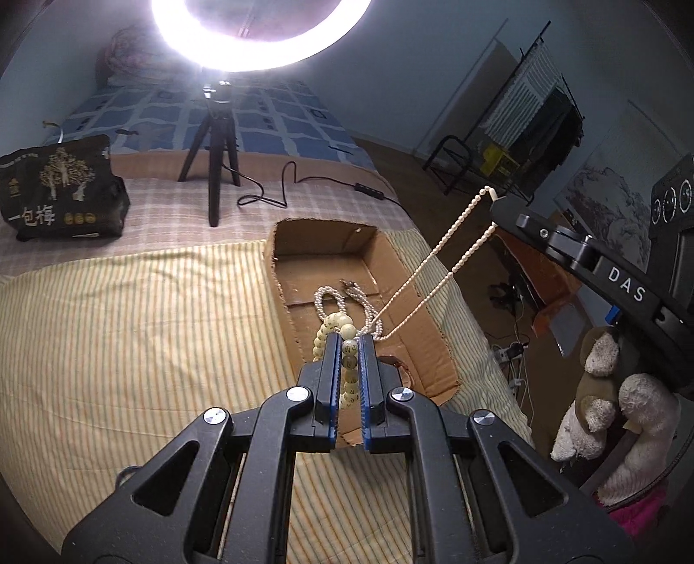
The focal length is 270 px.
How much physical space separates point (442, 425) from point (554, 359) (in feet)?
5.665

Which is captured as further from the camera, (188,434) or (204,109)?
(204,109)

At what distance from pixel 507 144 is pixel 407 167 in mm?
919

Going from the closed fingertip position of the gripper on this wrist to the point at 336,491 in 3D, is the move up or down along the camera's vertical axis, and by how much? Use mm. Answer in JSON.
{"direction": "down", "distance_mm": 183}

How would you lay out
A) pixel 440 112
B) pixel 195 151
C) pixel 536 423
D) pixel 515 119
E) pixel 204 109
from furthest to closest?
1. pixel 440 112
2. pixel 515 119
3. pixel 536 423
4. pixel 204 109
5. pixel 195 151

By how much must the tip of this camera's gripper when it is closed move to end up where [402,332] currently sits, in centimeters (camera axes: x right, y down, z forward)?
(7.6, 4.5, 22.3)

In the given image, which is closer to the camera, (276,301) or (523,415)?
(276,301)

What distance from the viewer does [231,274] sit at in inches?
12.11

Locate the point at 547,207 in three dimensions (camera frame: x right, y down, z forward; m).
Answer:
(2.449, -0.807, 2.526)

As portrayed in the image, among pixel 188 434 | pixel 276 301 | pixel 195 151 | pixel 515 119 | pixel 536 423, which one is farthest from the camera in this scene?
pixel 515 119

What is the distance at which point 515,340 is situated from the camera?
1.071m

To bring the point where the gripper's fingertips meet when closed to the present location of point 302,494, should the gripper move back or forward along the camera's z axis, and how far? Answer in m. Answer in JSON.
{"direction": "forward", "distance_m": 0.059}

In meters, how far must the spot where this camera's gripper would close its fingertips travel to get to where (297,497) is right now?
0.192

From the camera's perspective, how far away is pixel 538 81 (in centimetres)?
119.3

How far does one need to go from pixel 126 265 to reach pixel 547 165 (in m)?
2.821

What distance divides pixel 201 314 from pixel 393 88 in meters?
1.887

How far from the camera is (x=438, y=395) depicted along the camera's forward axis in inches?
11.66

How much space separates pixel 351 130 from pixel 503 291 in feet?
4.786

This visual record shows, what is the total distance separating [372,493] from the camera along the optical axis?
21.1cm

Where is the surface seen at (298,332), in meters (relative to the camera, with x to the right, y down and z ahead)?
(-0.055, 0.067, 0.299)

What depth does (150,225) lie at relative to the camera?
295 millimetres

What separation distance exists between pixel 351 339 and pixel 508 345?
3.894 feet

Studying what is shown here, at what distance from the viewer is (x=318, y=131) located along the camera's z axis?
76.6 centimetres

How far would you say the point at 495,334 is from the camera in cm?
102.9

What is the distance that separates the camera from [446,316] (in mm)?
430

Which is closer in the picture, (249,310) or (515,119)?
(249,310)

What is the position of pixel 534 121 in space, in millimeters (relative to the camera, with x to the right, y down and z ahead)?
(1552, -1261, 1545)
